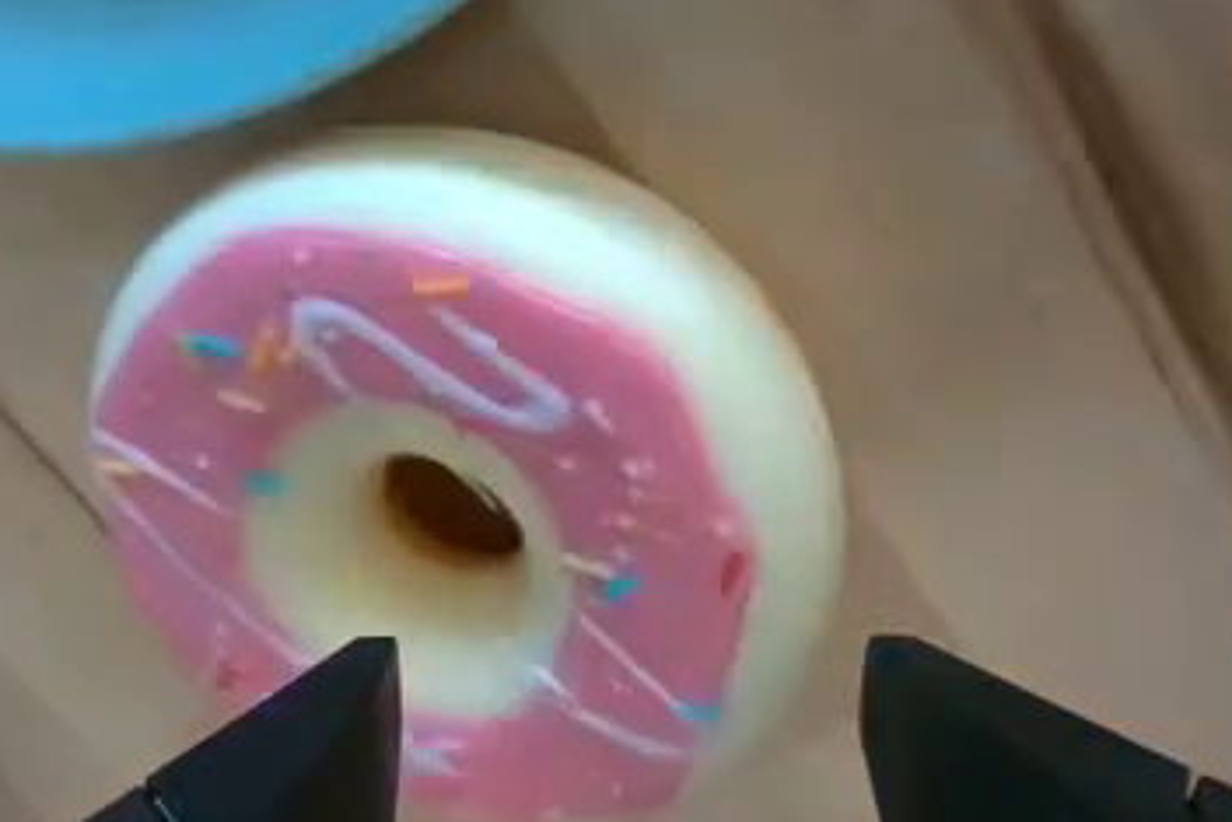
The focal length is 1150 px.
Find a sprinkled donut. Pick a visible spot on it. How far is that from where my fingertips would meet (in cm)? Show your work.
Where the fingertips would meet: pixel (659, 705), depth ~ 10.9 cm
Sprinkled donut: pixel (463, 442), depth ~ 11.2 cm
Ahead = object depth - fingertip depth = 11.2 - 10.9 = 0.3 cm
Right of the fingertips ~ -1.9 cm
Down from the fingertips ~ -2.5 cm
Total distance = sqrt(ahead**2 + right**2 + down**2) = sqrt(0.3**2 + (-1.9)**2 + (-2.5)**2) = 3.2 cm
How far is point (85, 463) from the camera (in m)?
0.154
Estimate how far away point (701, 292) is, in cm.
10.5
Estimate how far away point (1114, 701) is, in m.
0.130
